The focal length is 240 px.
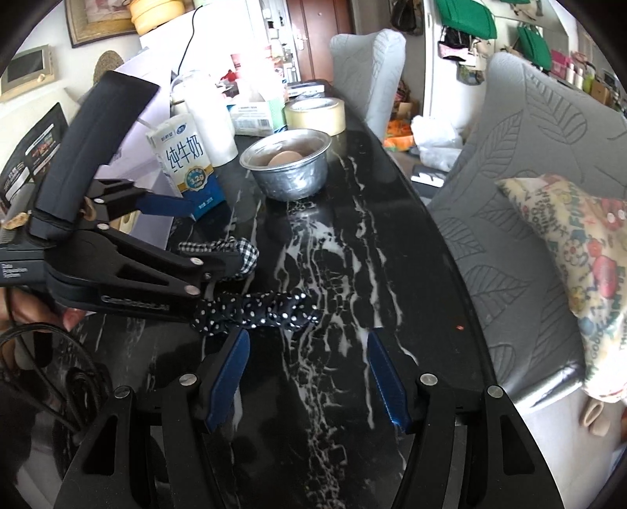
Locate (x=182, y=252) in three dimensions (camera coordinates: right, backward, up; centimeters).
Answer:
(-12.1, -20.9, 1.5)

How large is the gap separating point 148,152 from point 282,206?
0.255 m

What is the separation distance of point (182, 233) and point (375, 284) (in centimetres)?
21.9

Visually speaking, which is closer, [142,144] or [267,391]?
[267,391]

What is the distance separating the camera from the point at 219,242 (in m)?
0.201

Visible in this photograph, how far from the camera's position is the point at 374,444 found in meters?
0.115

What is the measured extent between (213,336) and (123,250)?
99 mm

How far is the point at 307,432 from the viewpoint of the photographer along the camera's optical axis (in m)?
0.126

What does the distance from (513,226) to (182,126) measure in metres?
0.412

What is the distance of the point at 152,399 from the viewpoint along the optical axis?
0.062 meters

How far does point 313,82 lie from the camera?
58.9 cm

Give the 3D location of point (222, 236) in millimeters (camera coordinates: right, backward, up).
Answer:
(-89, -240, 32)

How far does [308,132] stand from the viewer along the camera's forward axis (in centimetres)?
25.2

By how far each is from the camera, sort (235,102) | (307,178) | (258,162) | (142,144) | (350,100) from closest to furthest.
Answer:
1. (307,178)
2. (258,162)
3. (142,144)
4. (235,102)
5. (350,100)

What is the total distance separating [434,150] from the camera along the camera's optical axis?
139.5 cm

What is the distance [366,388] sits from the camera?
0.454 feet

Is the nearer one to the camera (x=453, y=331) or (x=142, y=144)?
(x=453, y=331)

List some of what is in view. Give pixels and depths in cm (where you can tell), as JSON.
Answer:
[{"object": "carton", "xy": [188, 168], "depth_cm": 22.0}, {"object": "polka-dot scrunchie", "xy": [270, 309], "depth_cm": 15.2}, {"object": "bowl", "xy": [290, 168], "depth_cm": 20.6}, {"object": "patterned cushion", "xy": [580, 266]}]
